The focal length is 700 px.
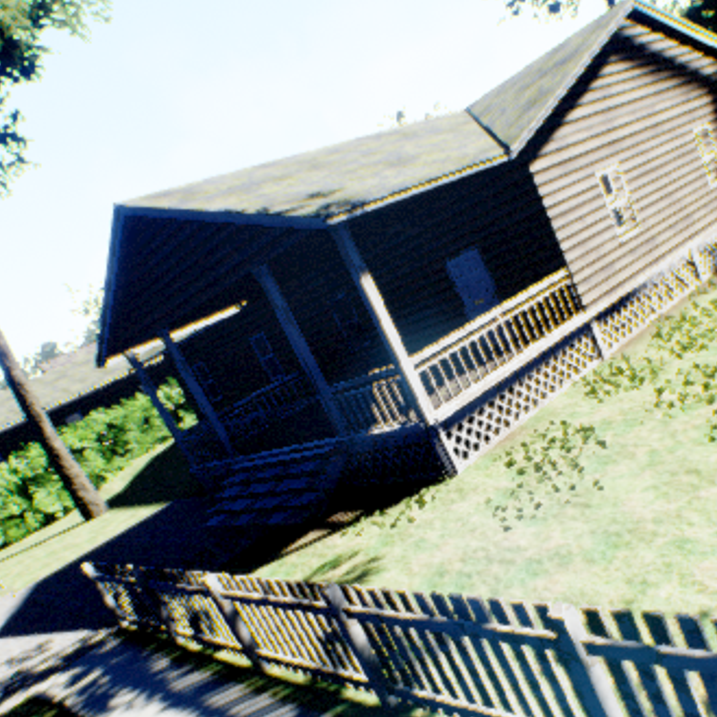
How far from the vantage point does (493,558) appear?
7709mm

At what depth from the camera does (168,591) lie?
9294mm

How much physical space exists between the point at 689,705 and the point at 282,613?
14.4 ft

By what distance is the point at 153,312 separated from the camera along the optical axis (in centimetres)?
1693

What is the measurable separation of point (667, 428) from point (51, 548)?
22.7m

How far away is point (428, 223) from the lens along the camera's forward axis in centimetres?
1649

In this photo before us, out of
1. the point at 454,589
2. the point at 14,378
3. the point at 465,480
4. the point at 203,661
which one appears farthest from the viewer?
the point at 14,378

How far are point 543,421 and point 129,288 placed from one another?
10.2 m

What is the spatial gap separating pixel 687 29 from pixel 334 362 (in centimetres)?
1288

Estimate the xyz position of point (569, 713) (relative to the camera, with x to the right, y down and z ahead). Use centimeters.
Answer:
(133, 225, 403)

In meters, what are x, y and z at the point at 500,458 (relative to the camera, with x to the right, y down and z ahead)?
(2.35, 1.66, 11.12)

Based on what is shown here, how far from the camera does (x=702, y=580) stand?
536 centimetres

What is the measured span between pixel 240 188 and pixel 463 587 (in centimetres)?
918

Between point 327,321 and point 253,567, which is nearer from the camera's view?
point 253,567

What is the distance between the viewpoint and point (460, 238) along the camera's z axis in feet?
52.3

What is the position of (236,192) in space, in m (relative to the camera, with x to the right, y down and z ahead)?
(-2.08, -2.89, 13.52)

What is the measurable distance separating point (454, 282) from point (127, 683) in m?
10.9

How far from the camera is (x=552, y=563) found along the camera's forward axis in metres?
6.93

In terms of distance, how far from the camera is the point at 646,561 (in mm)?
6083

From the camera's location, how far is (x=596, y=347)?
14.3 m

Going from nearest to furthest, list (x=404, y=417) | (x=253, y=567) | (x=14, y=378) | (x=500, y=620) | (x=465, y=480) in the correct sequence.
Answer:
1. (x=500, y=620)
2. (x=465, y=480)
3. (x=253, y=567)
4. (x=404, y=417)
5. (x=14, y=378)

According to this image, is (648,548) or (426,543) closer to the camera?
(648,548)
